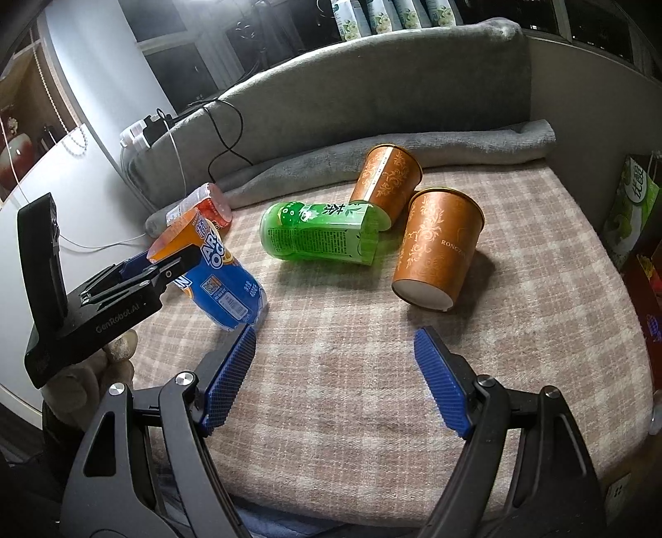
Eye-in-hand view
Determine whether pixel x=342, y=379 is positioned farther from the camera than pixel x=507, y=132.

no

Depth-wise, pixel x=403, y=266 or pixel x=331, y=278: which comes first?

pixel x=403, y=266

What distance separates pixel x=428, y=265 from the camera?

170 mm

